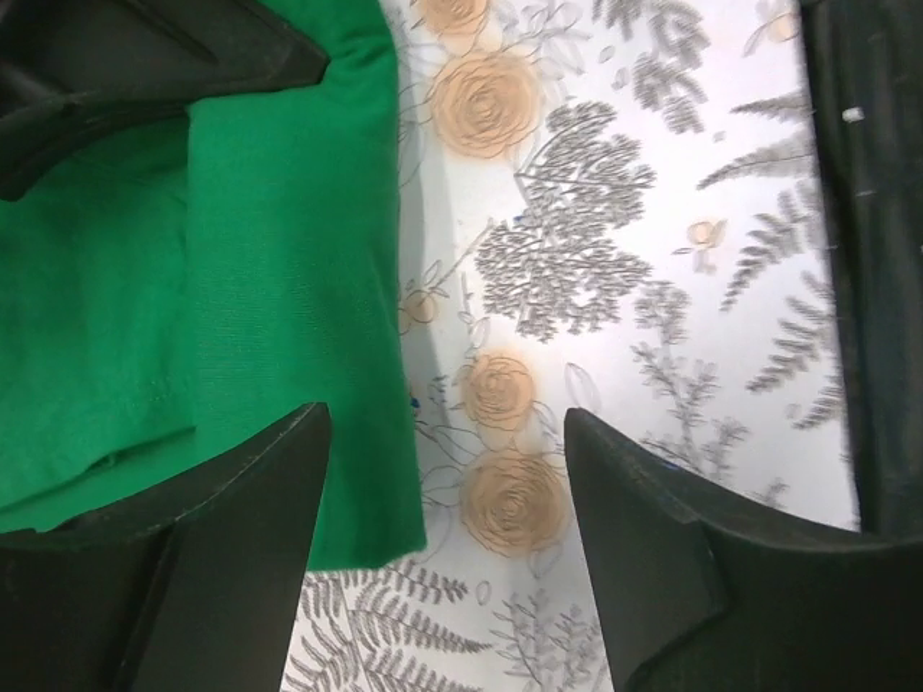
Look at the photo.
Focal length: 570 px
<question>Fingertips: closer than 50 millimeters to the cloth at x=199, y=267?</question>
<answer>No</answer>
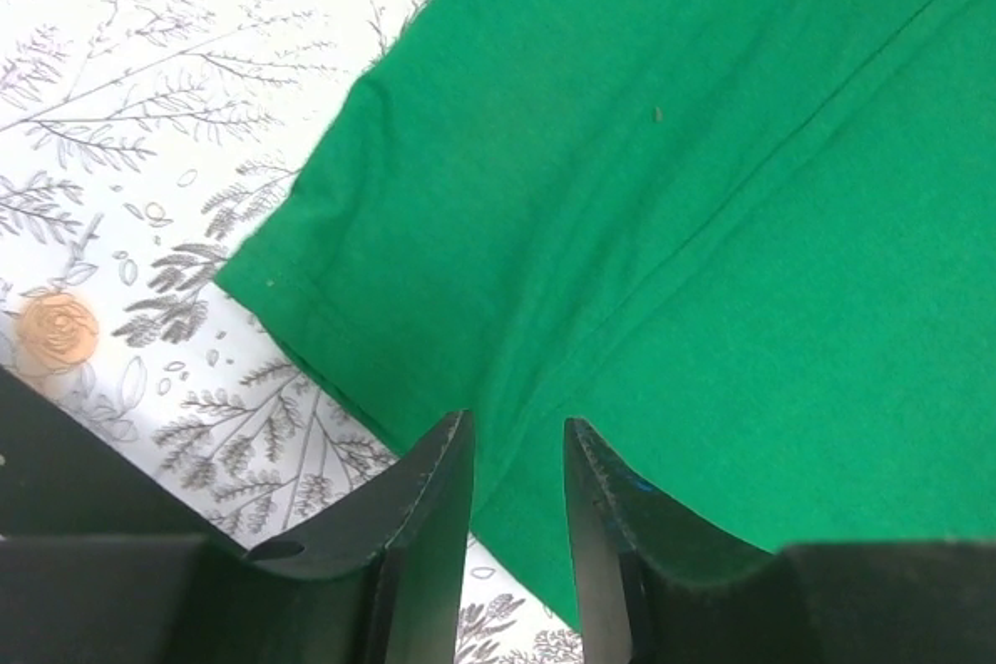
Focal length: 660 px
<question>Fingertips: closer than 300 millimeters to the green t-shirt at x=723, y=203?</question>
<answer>Yes</answer>
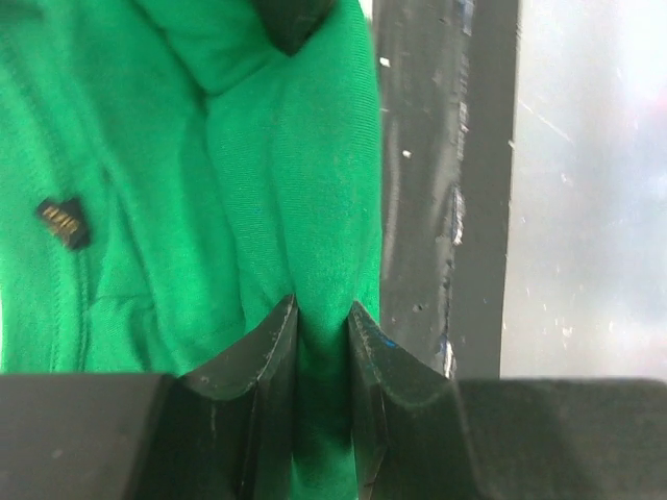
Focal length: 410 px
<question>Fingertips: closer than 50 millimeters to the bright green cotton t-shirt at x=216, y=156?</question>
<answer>No</answer>
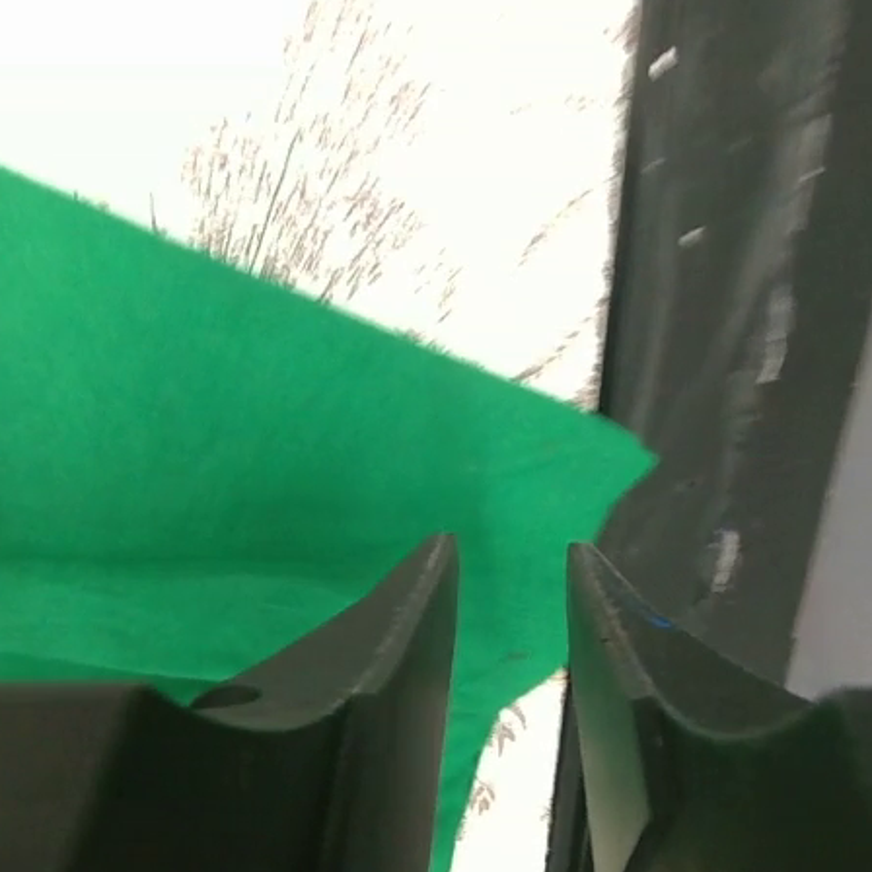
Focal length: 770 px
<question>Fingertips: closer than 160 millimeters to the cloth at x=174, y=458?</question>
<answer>Yes</answer>
